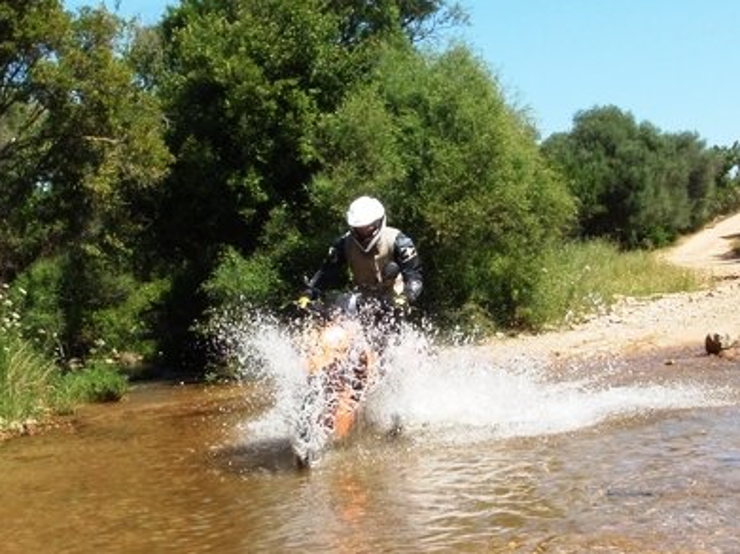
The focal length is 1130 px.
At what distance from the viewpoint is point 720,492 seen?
6587 mm

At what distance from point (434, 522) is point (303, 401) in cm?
315

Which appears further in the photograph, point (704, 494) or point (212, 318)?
point (212, 318)

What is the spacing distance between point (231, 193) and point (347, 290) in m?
13.3

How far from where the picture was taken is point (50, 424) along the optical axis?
14197 millimetres

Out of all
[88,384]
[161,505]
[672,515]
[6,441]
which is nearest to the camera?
[672,515]

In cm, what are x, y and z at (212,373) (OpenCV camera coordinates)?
(-283, 174, 2014)

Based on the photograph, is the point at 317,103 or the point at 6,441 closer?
the point at 6,441

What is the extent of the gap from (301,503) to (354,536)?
48.6 inches

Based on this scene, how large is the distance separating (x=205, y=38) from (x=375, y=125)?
16.0 ft

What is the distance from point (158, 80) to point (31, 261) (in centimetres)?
531

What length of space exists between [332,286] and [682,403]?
3.52m

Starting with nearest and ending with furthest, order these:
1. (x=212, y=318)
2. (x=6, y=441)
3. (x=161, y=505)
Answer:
1. (x=161, y=505)
2. (x=6, y=441)
3. (x=212, y=318)

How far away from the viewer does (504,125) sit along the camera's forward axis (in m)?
21.3

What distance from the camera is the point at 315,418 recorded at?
9275mm

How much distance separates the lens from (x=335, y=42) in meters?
25.1

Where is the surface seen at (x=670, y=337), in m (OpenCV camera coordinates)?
(4.71, 0.96, 17.83)

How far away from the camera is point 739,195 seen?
7203cm

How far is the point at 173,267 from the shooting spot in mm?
24894

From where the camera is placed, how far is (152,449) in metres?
11.2

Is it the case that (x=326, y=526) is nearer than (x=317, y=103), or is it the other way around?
(x=326, y=526)

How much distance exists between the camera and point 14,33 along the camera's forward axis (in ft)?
68.3

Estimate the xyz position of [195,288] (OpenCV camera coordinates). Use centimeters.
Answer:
(-372, 25, 2397)
